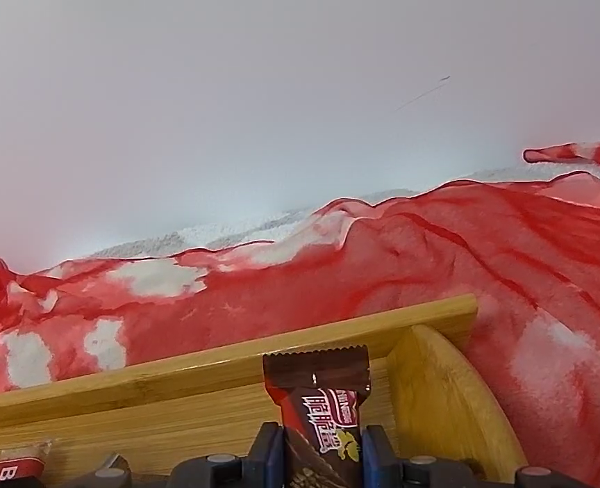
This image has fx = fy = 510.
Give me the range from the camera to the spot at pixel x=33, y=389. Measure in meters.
0.249 metres
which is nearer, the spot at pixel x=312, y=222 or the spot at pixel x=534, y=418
The spot at pixel x=534, y=418
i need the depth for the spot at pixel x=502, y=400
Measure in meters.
0.186 metres
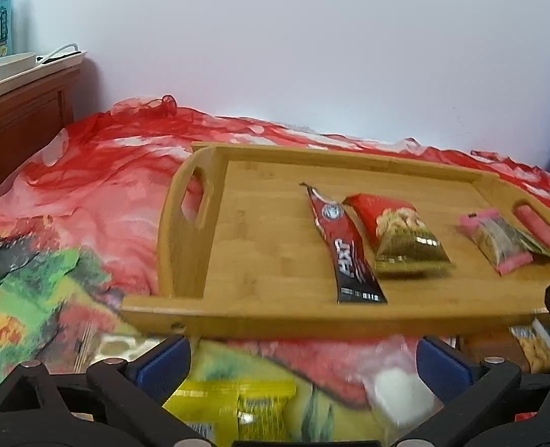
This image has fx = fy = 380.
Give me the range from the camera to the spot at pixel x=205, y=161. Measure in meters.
0.356 metres
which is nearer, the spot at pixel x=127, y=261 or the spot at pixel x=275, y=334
The spot at pixel x=275, y=334
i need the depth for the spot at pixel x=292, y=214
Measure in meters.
0.327 metres
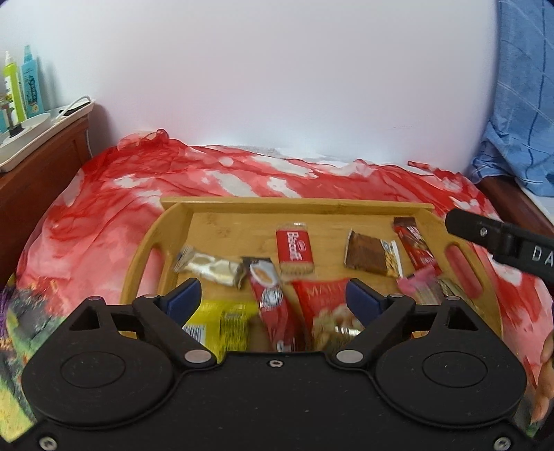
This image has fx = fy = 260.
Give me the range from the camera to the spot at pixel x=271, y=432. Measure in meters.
0.037 metres
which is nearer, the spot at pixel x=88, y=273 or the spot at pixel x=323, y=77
The spot at pixel x=88, y=273
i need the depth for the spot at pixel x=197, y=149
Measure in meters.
0.484 metres
